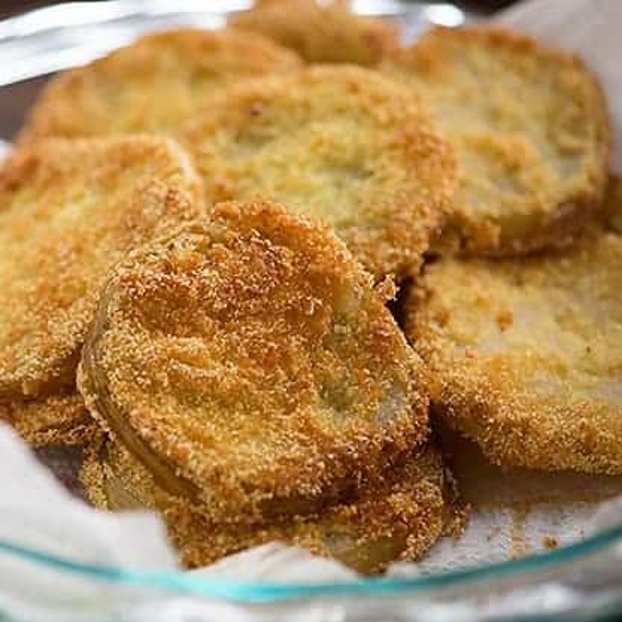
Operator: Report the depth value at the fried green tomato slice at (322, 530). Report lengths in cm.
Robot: 38.6 centimetres.
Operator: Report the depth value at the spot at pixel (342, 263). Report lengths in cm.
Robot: 40.4 centimetres.
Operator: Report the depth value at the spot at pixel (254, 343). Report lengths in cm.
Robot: 39.5 centimetres.
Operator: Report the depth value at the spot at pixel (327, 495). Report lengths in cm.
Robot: 38.5 centimetres.
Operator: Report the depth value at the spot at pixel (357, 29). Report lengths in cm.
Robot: 51.3 centimetres.
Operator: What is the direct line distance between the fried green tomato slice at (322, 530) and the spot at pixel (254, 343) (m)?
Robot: I'd say 0.039 metres.
